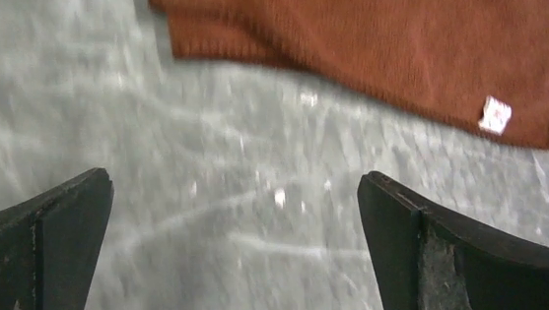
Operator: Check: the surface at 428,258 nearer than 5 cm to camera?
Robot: no
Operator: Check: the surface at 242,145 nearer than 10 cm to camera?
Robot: no
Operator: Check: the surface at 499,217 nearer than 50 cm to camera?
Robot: yes
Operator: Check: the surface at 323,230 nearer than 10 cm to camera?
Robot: no
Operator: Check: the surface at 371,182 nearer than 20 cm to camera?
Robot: yes
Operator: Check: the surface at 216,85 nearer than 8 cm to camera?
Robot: no
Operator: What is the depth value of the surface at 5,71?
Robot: 15.5 cm
